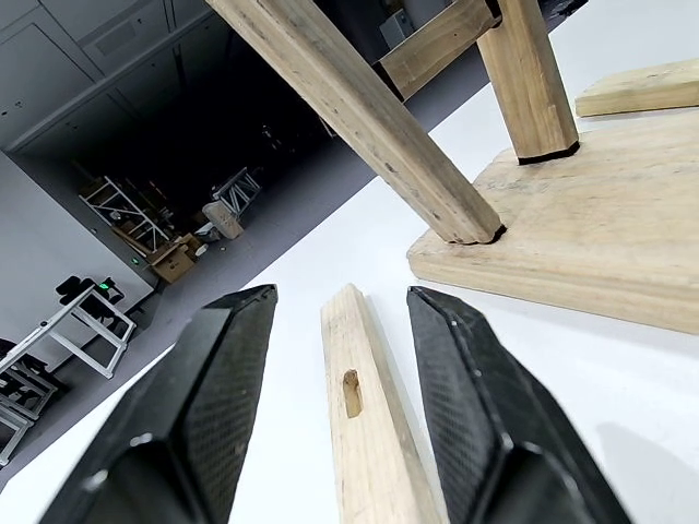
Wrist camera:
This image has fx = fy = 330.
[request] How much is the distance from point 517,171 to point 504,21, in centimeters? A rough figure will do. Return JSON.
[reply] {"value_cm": 9}
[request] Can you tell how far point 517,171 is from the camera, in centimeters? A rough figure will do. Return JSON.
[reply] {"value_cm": 24}
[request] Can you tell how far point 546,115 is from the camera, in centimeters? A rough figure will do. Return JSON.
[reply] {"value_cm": 22}
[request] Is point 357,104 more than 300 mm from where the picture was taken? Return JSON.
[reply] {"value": false}
